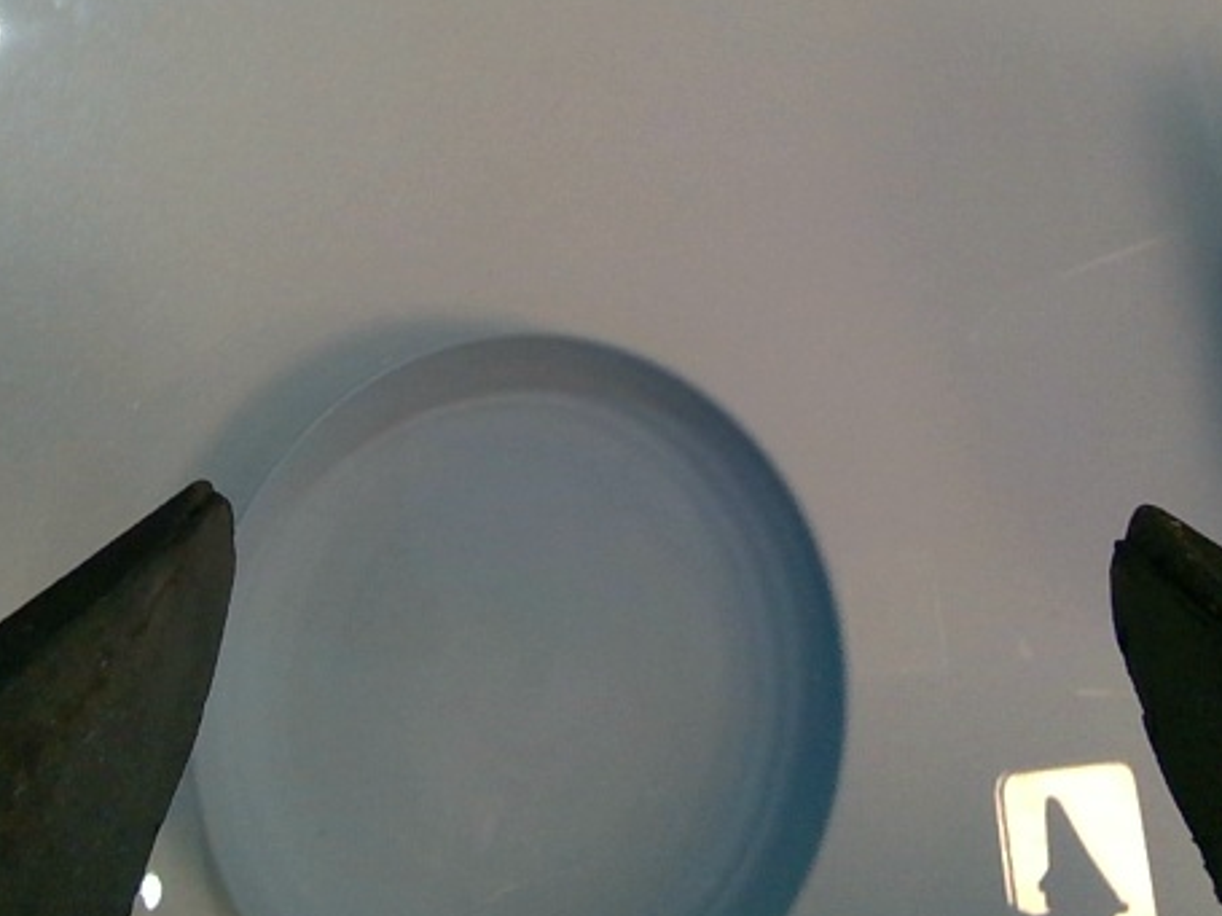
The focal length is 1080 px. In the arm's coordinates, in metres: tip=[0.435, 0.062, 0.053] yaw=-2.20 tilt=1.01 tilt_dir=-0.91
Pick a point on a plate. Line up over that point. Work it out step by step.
Plate: pixel (522, 643)
Where the gripper would land: (254, 691)
Gap right in the picture ≈ 0.076 m
Gap up in the picture ≈ 0.017 m
Picture right, in the arm's axes = (cos(yaw), sin(yaw)) = (cos(-2.20), sin(-2.20)) = (-0.589, -0.808)
Picture up, in the arm's axes = (-sin(yaw), cos(yaw)) = (0.808, -0.589)
Move = gap right · picture right + gap up · picture up = 0.076 · (-0.589, -0.808) + 0.017 · (0.808, -0.589) = (-0.031, -0.071) m
Target = tip + move = (0.435, 0.062) + (-0.031, -0.071) = (0.404, -0.009) m
Length of the move = √((-0.031)² + (-0.071)²) = 0.077 m
Lined up before moving (within 0.02 m)? 0.077 ≥ 0.02, so no
